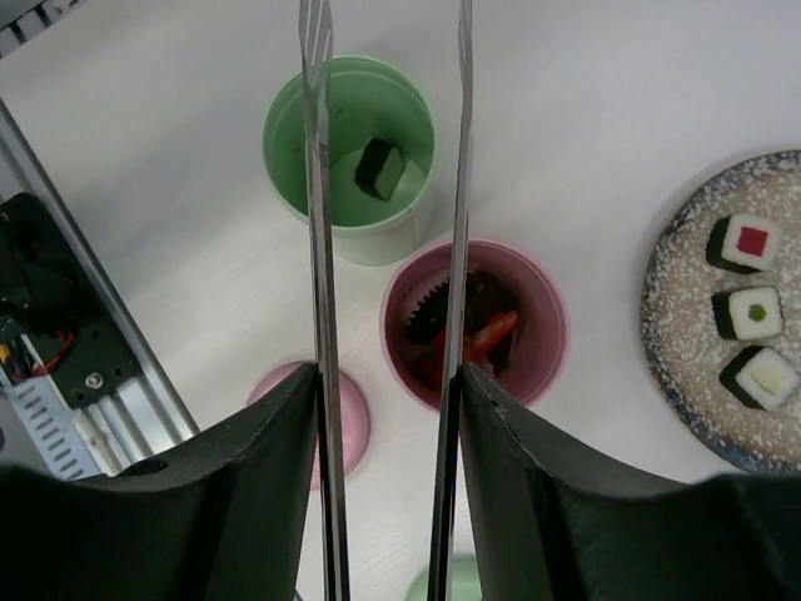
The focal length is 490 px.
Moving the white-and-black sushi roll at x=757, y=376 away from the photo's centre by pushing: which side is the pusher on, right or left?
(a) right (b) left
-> b
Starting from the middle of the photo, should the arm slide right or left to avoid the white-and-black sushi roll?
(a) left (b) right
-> a
